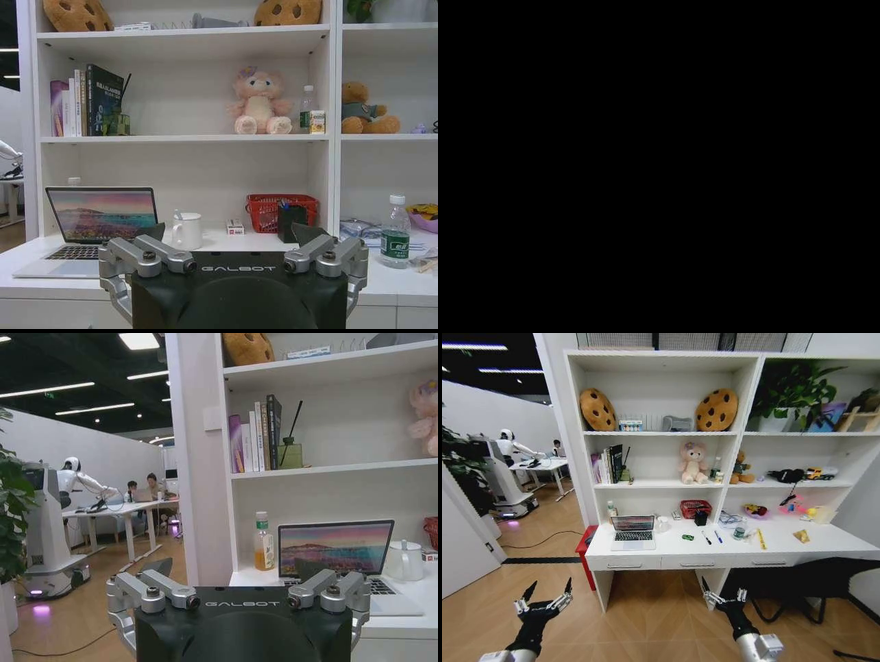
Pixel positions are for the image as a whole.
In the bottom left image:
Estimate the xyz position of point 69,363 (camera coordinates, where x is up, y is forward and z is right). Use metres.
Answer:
(2.661, 5.141, -2.899)

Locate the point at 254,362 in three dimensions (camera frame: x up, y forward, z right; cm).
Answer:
(46.3, 89.3, 11.4)

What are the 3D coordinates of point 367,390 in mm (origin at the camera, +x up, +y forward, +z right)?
(430, 1038, 571)

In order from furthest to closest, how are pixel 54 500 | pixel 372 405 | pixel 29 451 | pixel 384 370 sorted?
pixel 29 451 > pixel 54 500 > pixel 372 405 > pixel 384 370

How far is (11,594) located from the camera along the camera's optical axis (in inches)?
81.82

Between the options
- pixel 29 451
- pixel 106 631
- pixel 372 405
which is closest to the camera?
pixel 372 405

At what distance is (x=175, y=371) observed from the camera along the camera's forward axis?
1.144 m

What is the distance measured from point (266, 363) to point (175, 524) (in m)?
4.851

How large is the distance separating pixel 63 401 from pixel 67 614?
17.149ft

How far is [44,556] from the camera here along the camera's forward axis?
8.754 ft

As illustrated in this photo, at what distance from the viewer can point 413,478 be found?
105.0 cm

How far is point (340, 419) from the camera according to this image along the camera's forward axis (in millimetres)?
1066

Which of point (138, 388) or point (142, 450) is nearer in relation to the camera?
point (138, 388)

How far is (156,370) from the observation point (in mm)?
5663

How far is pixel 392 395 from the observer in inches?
40.43

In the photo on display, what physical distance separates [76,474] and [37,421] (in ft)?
5.191

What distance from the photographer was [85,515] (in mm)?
3441

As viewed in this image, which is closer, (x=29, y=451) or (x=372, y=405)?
(x=372, y=405)

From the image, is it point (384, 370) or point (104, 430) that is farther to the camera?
point (104, 430)

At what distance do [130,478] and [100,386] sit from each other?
2.075m

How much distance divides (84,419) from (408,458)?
22.647 feet

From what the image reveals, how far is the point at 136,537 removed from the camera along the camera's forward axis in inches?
207.27

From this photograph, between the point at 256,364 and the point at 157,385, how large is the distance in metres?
5.859
